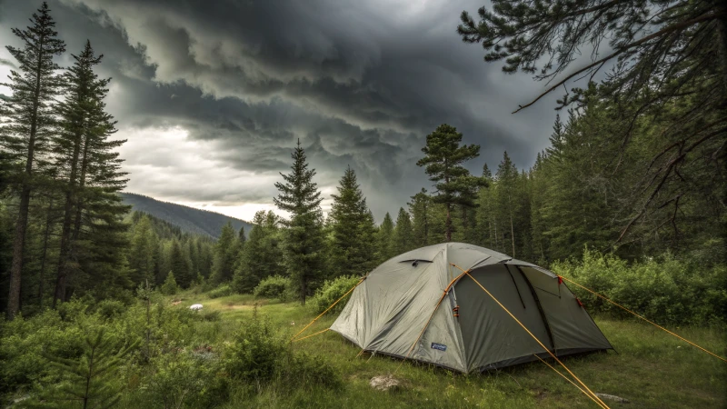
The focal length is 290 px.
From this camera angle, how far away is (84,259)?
717 inches

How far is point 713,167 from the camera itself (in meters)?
4.86

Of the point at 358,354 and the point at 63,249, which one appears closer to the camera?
the point at 358,354

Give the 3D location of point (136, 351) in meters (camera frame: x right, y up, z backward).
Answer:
(-3.88, -2.51, -5.03)

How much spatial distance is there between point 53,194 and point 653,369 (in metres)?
24.8

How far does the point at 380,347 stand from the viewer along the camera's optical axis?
6.54m

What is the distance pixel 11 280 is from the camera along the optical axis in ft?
46.0

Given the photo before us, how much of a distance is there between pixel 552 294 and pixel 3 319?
1704 centimetres

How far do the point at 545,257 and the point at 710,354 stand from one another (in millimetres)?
30935

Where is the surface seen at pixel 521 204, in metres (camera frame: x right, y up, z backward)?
(20.97, -0.06, -39.16)

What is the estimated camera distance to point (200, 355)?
4.97 metres

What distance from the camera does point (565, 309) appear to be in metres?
6.72

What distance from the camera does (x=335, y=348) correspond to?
24.3ft

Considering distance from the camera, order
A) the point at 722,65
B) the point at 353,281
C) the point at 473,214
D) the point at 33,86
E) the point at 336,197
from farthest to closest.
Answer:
the point at 473,214, the point at 336,197, the point at 33,86, the point at 353,281, the point at 722,65

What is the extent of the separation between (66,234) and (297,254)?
1330 cm

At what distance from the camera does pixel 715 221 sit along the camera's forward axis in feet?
18.9

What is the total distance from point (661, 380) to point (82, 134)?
25173 millimetres

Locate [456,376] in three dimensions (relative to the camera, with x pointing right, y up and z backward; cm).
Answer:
(171, -317, -541)

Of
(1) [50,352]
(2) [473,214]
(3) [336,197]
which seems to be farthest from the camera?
(2) [473,214]

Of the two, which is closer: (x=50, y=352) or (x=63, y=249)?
(x=50, y=352)

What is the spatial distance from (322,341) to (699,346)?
8.39 metres

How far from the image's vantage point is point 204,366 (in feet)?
14.1

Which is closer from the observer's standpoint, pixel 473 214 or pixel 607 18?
pixel 607 18
